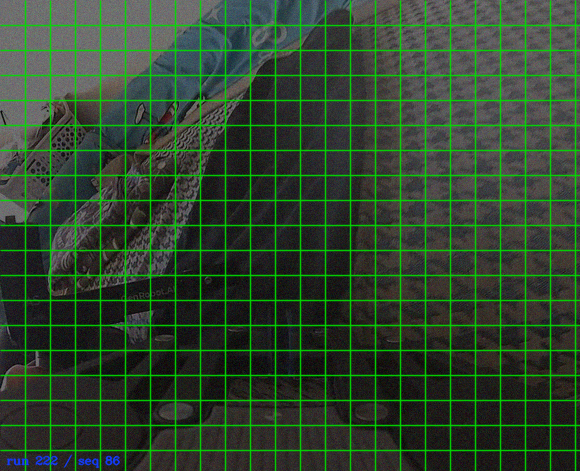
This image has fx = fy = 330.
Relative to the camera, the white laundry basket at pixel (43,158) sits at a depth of 0.75 meters.
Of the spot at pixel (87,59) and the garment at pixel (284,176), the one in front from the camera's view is the garment at pixel (284,176).
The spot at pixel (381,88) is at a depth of 0.32 meters.
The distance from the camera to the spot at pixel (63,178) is 0.71 meters.
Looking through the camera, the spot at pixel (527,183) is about 0.16 meters away.
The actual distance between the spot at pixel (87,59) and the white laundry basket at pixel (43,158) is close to 0.32 meters.
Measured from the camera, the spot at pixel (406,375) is 0.07 meters away.
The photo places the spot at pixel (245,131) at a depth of 0.40 meters.
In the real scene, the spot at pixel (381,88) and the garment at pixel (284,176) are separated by 0.14 meters, point to point.
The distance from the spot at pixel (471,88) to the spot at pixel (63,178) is 0.88 meters.
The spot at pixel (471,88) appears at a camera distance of 0.24 meters.
